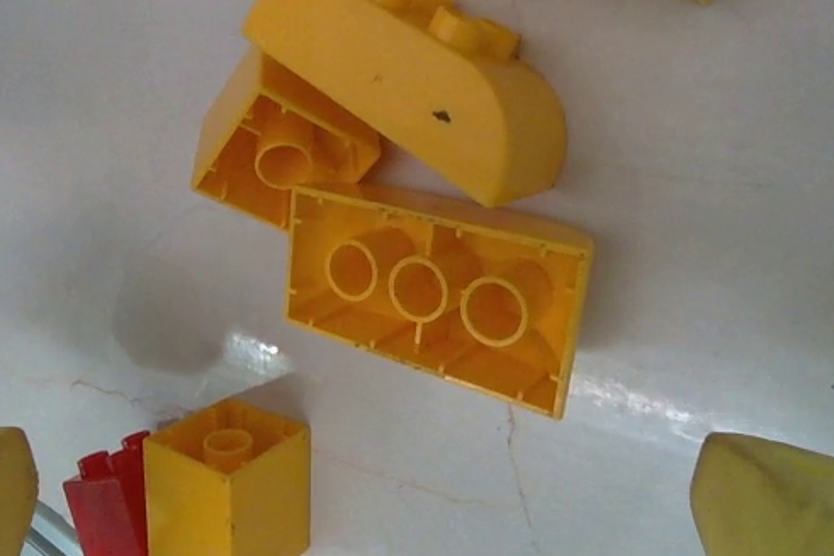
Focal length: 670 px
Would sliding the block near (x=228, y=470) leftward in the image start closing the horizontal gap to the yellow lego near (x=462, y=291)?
No.
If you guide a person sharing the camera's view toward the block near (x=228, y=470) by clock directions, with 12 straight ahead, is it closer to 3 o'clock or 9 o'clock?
9 o'clock.
